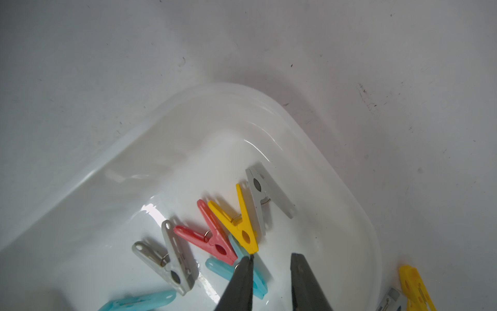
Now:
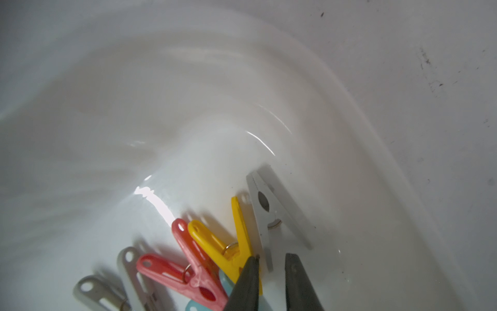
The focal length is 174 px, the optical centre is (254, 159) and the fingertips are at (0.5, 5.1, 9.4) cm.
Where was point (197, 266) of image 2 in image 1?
[214, 230]
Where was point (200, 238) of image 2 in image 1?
[215, 210]
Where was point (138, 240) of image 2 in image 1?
[172, 216]
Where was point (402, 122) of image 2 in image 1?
[350, 131]
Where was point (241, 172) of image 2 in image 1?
[241, 167]
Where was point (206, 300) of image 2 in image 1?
[220, 254]
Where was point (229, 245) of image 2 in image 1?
[235, 217]
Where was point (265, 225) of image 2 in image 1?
[259, 201]
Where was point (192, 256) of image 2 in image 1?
[210, 222]
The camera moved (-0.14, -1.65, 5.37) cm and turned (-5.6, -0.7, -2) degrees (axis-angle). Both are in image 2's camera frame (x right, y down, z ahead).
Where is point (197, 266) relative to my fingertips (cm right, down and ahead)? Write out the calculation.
Match in image 1: (214, 230)
Lens distortion: small
Corrected for the turn = (214, 230) rotated by (5.6, 0.7, 2) degrees = (215, 209)
Shift in y = 209 - 266 = -57 px
Pixels from centre = 209 - 159 = 50 px
Depth = (focal length * move down - pixels from centre * move ahead) / shift = (174 * (-1.65) - 50 * 5.37) / (-57) = (-287.1 - 268.5) / (-57) = -555.6 / (-57) = 9.7 cm
Right of the camera ≈ -3.2 cm
Down from the camera ≈ 5.6 cm
From the fingertips = (right, down, depth) - fingertips = (-3.2, 5.6, 9.7) - (0.5, 5.1, 9.4) = (-3.7, 0.5, 0.3) cm
Between the fingers? maybe
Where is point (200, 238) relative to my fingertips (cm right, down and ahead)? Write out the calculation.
Match in image 1: (215, 210)
Lens distortion: small
Corrected for the turn = (215, 210) rotated by (5.6, 0.7, 2) degrees = (217, 191)
Shift in y = 191 - 238 = -47 px
Pixels from centre = 191 - 159 = 32 px
Depth = (focal length * move down - pixels from centre * move ahead) / shift = (174 * (-1.65) - 32 * 5.37) / (-47) = (-287.1 - 171.84) / (-47) = -458.94 / (-47) = 9.8 cm
Right of the camera ≈ -3.0 cm
Down from the camera ≈ 4.1 cm
From the fingertips = (right, down, depth) - fingertips = (-3.0, 4.1, 9.8) - (0.5, 5.1, 9.4) = (-3.5, -1.0, 0.4) cm
Between the fingers? maybe
